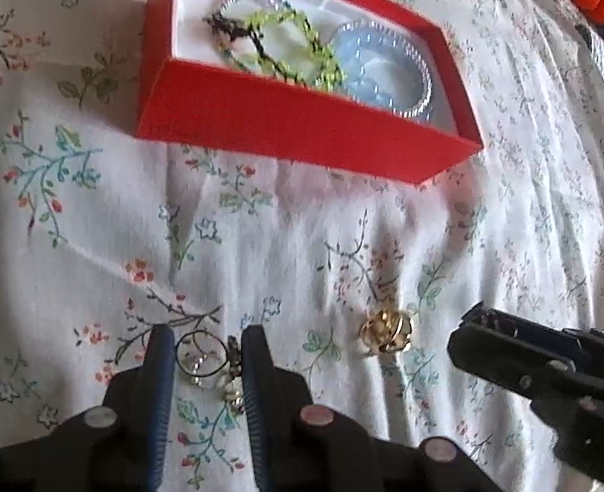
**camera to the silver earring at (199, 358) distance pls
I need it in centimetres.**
16.1 cm

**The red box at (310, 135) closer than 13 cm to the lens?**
No

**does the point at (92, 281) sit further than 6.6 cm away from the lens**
Yes

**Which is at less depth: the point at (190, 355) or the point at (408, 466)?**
The point at (408, 466)

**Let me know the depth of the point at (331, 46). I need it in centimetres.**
19.5 cm

